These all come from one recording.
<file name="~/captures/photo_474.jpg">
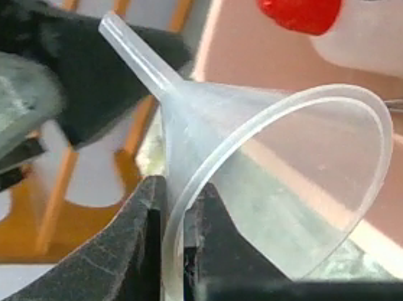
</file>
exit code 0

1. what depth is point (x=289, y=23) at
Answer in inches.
12.4 in
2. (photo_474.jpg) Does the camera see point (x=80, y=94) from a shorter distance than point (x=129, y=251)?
Nope
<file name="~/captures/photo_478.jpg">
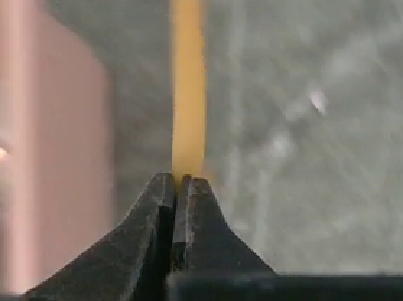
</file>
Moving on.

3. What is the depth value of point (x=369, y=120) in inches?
14.2 in
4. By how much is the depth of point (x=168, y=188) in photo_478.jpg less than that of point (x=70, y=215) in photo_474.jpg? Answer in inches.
20.4 in
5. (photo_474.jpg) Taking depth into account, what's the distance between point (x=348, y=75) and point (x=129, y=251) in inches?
13.0 in
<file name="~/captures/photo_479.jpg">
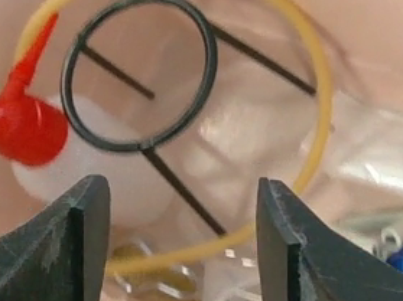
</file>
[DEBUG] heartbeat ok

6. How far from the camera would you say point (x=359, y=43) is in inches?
12.8 in
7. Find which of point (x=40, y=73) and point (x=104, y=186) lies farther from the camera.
Point (x=40, y=73)
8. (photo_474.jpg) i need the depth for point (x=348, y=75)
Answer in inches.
15.8 in
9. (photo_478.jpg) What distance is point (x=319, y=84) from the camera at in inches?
14.5 in
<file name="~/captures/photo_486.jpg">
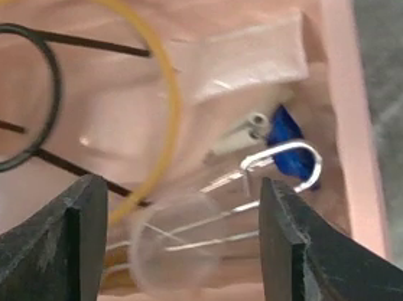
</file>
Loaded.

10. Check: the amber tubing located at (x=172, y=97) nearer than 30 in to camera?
Yep
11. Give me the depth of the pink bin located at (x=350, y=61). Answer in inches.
10.2 in
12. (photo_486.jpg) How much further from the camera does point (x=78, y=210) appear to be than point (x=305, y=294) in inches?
1.4 in
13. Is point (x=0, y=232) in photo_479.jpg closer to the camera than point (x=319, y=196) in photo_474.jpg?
Nope
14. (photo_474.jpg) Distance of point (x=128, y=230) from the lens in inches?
4.2 in
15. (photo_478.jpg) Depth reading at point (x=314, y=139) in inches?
14.5 in
